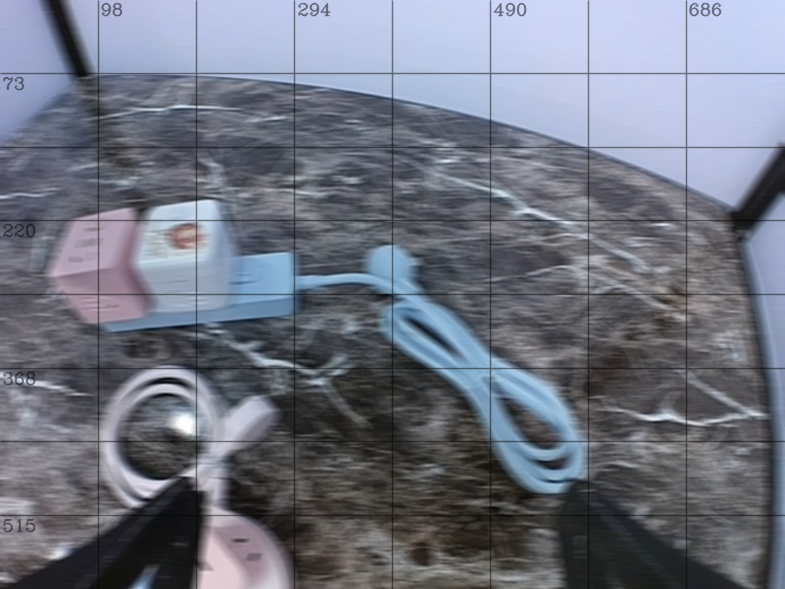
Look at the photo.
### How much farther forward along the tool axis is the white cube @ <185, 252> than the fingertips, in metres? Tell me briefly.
0.166 m along the approach axis.

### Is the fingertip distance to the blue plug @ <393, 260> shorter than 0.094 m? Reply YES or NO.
NO

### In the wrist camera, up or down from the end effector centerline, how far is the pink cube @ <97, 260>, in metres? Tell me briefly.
Should be 0.006 m up.

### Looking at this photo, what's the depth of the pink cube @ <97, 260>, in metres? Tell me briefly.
Roughly 0.236 m from the viewpoint.

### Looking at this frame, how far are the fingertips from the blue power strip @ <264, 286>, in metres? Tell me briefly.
About 0.231 m.

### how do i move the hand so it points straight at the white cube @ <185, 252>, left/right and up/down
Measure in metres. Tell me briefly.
Shift it 0.122 m left and 0.008 m up.

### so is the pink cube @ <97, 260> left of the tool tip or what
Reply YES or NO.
YES

